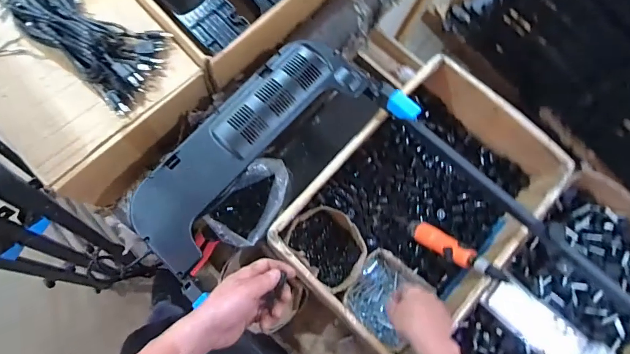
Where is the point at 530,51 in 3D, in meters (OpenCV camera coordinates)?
(0.830, -0.494, 1.583)

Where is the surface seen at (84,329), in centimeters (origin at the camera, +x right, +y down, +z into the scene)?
(-85.1, 55.9, 139.4)

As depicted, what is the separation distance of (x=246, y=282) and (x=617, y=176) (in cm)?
163.2

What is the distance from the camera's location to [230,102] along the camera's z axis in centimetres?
68.9

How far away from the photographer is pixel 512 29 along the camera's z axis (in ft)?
5.222

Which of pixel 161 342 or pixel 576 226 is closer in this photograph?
pixel 161 342

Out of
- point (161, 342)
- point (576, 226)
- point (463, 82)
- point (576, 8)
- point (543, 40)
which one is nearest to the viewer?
point (161, 342)

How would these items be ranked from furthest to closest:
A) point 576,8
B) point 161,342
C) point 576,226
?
point 576,8
point 576,226
point 161,342

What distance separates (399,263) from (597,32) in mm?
1126

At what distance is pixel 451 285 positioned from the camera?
807 mm

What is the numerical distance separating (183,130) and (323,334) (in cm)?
53.7

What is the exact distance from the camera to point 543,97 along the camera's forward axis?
1.640 metres

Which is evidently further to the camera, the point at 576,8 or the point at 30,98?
the point at 576,8

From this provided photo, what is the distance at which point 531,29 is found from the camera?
1.528 meters

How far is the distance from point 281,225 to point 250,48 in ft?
1.115

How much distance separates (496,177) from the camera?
0.903 metres

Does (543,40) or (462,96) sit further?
(543,40)

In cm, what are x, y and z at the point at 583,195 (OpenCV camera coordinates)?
(56.6, 3.5, 89.9)

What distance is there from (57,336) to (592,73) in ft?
6.898

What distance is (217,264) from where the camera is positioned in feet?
2.778

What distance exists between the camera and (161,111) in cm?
98.9

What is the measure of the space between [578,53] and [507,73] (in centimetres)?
31.8

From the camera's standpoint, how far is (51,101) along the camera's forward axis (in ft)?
2.145
